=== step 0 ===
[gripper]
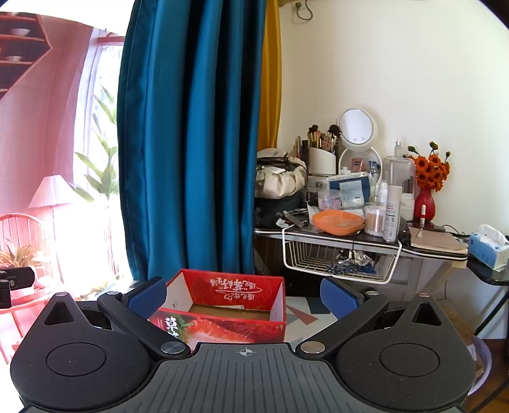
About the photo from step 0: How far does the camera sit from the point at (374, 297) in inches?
about 3.2 inches
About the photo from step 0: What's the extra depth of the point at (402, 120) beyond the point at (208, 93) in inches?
about 11.4 inches
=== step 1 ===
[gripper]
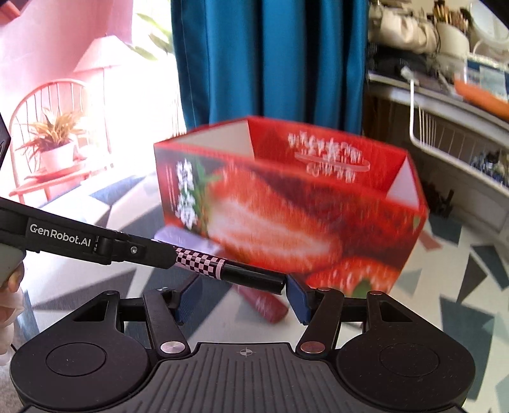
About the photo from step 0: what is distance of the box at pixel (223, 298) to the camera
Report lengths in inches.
about 27.1 inches
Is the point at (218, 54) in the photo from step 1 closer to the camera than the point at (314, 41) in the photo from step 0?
yes
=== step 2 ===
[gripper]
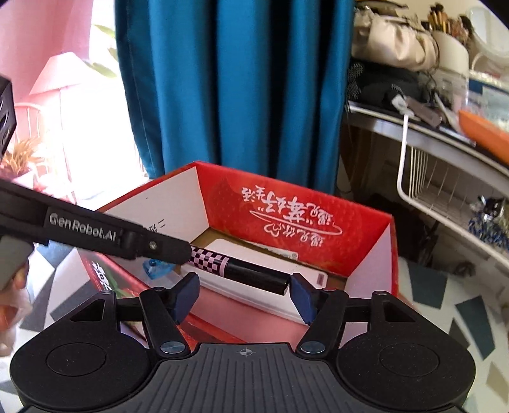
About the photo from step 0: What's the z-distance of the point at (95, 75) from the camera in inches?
about 31.0 inches
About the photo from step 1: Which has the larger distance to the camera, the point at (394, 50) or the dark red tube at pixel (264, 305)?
the point at (394, 50)
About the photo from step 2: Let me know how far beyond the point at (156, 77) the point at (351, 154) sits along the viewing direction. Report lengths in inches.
about 10.8 inches
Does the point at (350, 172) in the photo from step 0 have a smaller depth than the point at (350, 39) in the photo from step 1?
no
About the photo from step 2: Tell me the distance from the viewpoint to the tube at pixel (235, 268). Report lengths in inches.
about 5.9 inches
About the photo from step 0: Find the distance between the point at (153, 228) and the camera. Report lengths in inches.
about 28.7 inches
